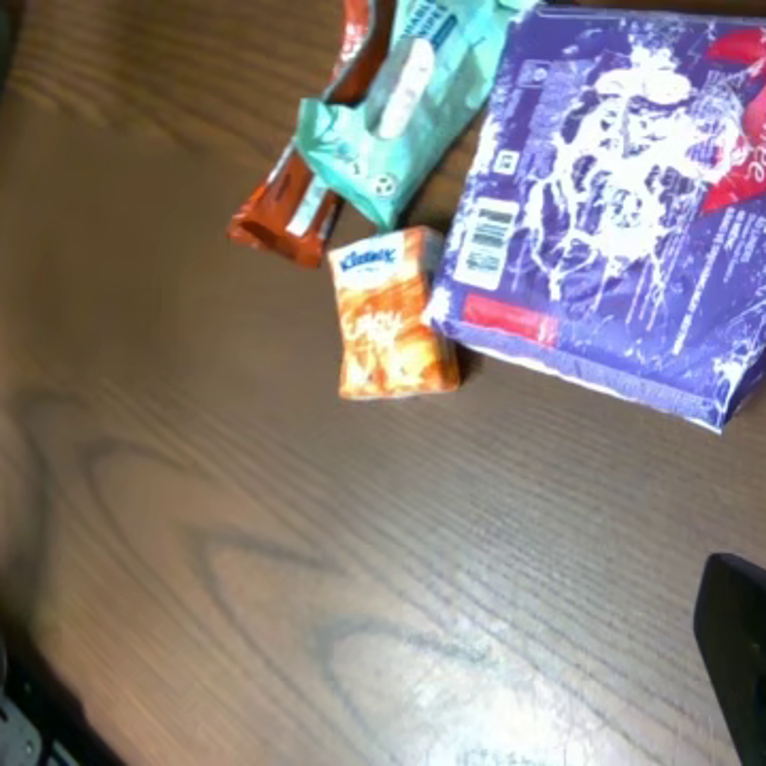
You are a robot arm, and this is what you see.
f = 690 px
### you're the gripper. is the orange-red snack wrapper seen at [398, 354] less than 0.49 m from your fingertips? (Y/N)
Y.

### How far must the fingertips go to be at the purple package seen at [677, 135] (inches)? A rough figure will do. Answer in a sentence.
The straight-line distance between the gripper tips and the purple package seen at [677, 135] is 8 in.

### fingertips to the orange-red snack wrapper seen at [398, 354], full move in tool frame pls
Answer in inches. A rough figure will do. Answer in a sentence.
Using the gripper's own axes, the move from the fingertips to the orange-red snack wrapper seen at [398, 354] is 1 in right, 2 in down and 8 in forward.

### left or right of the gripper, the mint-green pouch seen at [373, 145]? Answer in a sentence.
Measured against the claw, the mint-green pouch seen at [373, 145] lies right.

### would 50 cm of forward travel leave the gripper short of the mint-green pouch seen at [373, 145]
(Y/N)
N.

